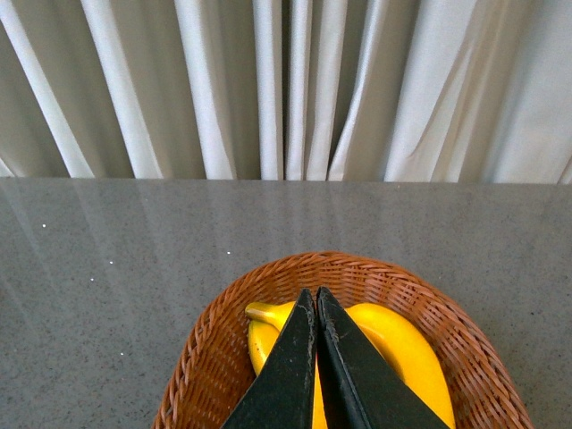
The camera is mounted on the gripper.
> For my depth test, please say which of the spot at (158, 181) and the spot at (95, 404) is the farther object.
spot at (158, 181)
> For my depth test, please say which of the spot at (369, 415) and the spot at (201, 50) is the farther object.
spot at (201, 50)
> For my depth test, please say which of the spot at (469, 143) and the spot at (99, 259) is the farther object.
spot at (469, 143)
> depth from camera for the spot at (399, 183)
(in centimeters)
61.0
